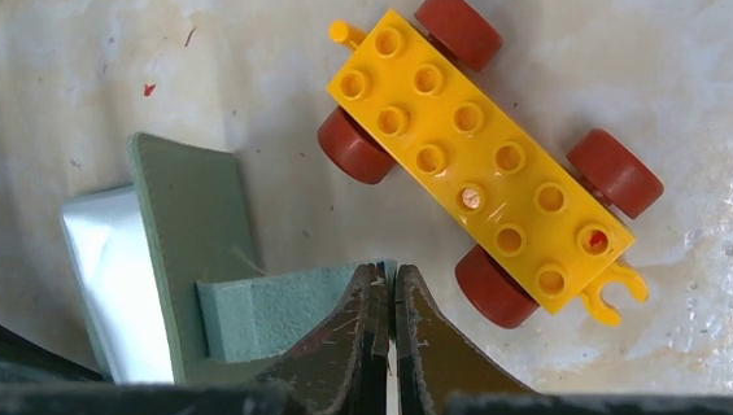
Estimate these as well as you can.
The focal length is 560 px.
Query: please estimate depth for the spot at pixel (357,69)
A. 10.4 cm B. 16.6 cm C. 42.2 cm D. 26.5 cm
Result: B
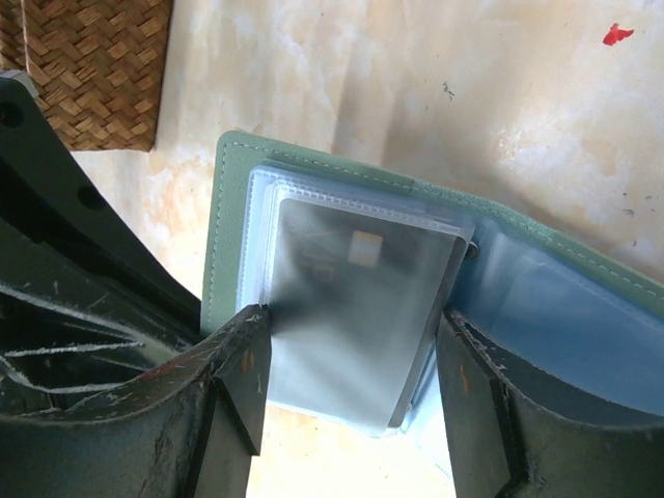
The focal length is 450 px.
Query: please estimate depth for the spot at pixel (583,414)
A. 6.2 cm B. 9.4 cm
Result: A
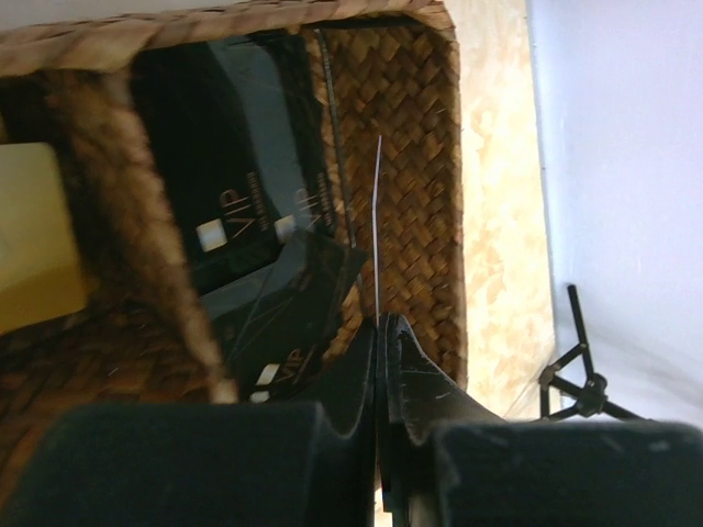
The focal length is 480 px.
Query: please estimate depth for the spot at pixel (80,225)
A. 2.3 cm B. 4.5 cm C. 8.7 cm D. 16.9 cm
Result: D
